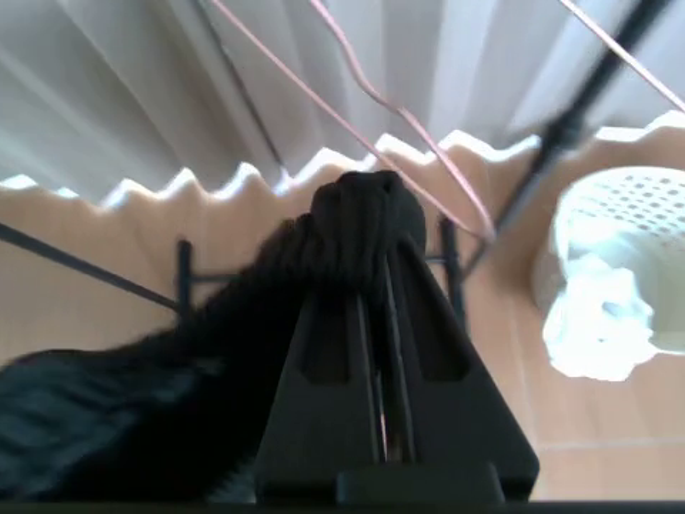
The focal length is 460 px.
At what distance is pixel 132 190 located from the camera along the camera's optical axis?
142.8 cm

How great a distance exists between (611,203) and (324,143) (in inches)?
28.50

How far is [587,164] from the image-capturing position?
132.1 centimetres

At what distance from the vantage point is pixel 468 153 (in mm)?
1362

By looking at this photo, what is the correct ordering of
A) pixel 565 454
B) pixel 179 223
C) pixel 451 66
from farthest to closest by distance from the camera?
pixel 179 223
pixel 565 454
pixel 451 66

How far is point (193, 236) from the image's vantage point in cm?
137.3

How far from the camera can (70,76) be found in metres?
0.866

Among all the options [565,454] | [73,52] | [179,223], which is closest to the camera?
[73,52]

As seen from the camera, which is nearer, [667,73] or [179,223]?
[667,73]

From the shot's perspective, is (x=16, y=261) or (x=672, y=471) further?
(x=16, y=261)

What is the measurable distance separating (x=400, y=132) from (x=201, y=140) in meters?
0.509

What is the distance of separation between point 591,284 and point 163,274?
3.614 feet

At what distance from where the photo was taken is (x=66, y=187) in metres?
1.274

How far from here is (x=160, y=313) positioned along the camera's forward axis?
132.1 centimetres

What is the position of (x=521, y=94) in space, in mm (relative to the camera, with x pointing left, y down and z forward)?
(-407, -369, 1065)

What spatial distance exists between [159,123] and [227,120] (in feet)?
0.527

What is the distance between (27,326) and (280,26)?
1152mm

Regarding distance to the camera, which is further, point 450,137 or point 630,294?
point 450,137

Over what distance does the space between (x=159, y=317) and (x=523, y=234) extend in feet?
3.438

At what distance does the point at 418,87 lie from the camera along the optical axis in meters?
1.023

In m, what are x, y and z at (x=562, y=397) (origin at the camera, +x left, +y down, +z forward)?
(-0.548, 0.351, 1.164)

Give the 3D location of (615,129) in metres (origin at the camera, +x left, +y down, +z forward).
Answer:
(-0.745, -0.349, 1.279)

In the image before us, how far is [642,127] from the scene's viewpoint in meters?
1.281
